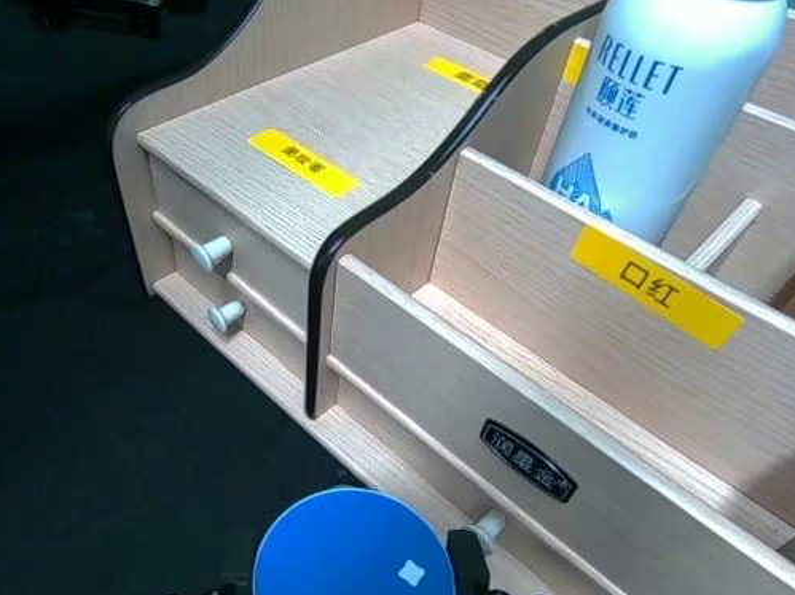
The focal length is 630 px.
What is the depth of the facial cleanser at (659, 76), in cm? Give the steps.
Actual size ~ 4.3 cm
Edges: (593, 41), (736, 117)
Apparent size = sqrt((736 - 593)**2 + (117 - 41)**2) = 162 px
Distance = focal length * actual size / apparent size = 630 * 4.3 / 162 = 16.7 cm
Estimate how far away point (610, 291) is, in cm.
19.2
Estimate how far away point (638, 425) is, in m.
0.210
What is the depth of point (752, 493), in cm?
19.1
